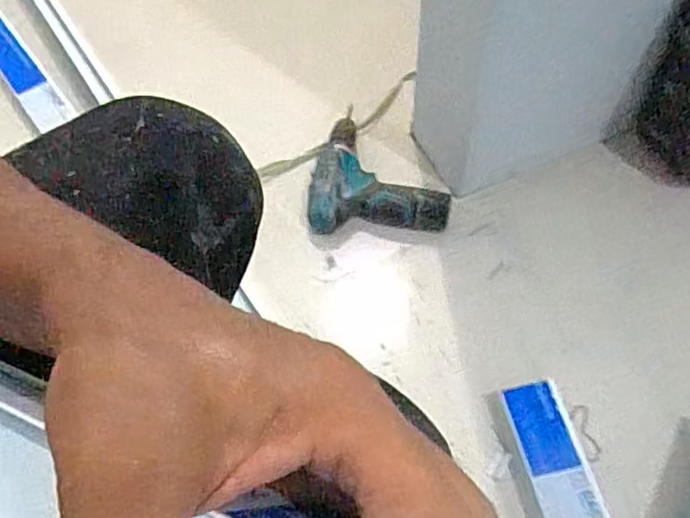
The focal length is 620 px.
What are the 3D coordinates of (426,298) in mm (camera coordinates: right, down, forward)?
(102, 50, 778)

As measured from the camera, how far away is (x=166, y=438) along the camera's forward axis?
0.151 meters

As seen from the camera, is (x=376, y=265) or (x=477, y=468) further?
(x=376, y=265)

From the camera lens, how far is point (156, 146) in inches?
13.63

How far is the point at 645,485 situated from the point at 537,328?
19.7cm

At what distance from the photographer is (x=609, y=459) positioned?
2.153 feet

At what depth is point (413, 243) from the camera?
0.812 meters

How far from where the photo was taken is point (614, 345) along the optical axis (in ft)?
2.346

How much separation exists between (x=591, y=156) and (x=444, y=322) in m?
0.308

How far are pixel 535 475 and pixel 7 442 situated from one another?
0.531m

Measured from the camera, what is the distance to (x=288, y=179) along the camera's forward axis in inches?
33.98

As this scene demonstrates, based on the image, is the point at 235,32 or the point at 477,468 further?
the point at 235,32

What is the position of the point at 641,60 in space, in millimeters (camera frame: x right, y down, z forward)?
(369, -247, 774)

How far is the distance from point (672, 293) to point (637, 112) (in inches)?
9.46

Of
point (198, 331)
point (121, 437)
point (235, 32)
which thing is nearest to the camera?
point (121, 437)

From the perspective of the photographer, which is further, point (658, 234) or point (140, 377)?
point (658, 234)

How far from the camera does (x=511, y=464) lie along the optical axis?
0.653m

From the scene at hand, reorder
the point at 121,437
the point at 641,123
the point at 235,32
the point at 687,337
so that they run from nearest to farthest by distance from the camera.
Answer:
1. the point at 121,437
2. the point at 687,337
3. the point at 641,123
4. the point at 235,32

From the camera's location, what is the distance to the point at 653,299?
0.746 m

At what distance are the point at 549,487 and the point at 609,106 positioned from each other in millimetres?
488

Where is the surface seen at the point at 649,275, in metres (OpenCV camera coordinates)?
(0.373, 0.020, 0.761)

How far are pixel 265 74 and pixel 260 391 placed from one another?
3.185 ft

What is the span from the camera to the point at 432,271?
794 millimetres
